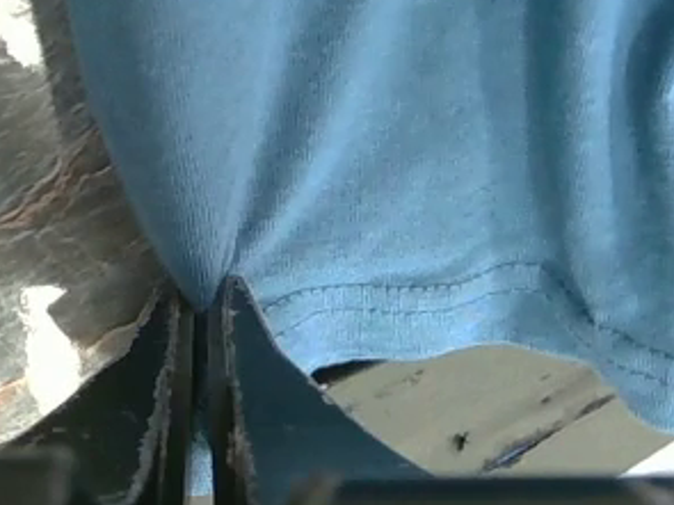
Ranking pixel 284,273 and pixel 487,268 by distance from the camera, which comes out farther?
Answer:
pixel 487,268
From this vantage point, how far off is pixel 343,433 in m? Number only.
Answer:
0.086
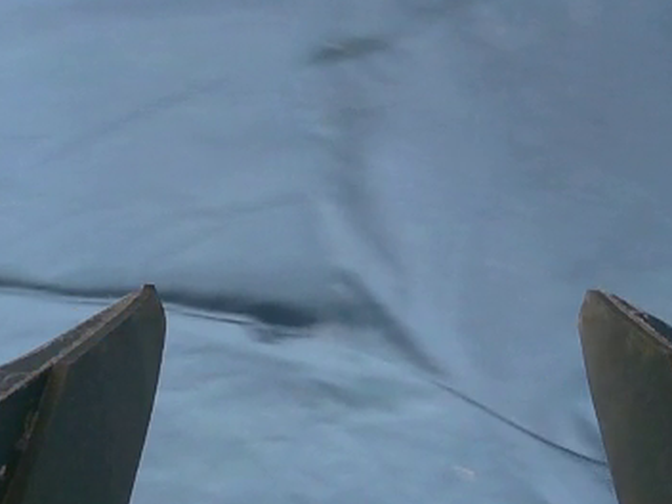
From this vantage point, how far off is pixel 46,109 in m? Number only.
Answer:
0.317
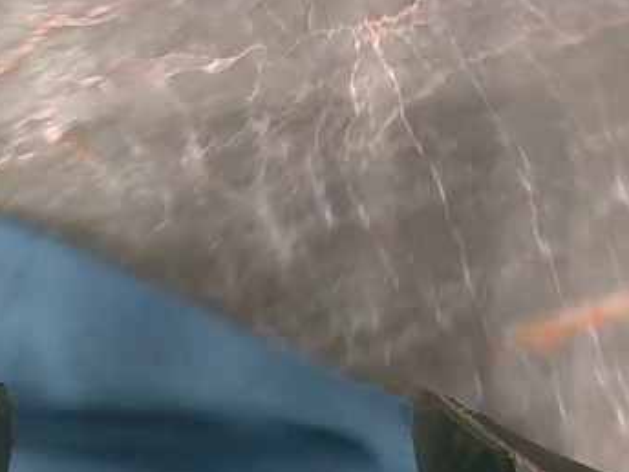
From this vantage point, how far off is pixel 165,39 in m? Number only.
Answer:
0.173
